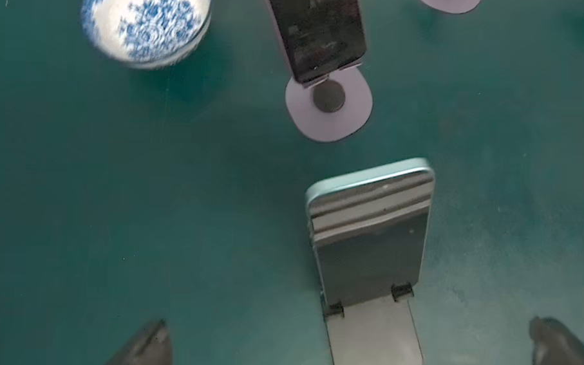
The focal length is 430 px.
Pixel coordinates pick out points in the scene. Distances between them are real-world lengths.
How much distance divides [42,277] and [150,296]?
0.303 ft

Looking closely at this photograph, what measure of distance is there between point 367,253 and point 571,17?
36.2cm

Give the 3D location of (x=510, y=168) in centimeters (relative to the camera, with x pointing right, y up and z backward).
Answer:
(20.8, 1.2, -39.1)

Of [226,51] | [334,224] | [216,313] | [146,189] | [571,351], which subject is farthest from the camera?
[226,51]

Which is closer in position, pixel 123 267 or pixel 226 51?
pixel 123 267

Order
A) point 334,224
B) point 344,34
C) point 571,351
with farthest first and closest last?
1. point 344,34
2. point 334,224
3. point 571,351

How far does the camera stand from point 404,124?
1.347 feet

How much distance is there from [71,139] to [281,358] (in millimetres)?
267

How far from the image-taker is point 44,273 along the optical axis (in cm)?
41.0

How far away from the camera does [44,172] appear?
16.94 inches

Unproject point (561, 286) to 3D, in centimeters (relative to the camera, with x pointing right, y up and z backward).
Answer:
(23.5, -8.4, -36.5)

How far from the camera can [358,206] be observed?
9.22 inches

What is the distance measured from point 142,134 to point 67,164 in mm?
68

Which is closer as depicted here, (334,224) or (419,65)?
(334,224)

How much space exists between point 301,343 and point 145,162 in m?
0.205

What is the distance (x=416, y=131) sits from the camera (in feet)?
1.337

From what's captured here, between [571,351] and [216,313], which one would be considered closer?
[571,351]

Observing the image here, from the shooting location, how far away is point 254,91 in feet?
1.416

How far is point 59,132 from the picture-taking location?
43.8 cm

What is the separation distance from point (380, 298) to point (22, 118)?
1.202 feet

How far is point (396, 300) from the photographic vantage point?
1.091ft

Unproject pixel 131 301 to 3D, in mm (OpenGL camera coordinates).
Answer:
(-127, -86, -397)

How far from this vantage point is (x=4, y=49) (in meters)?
0.465
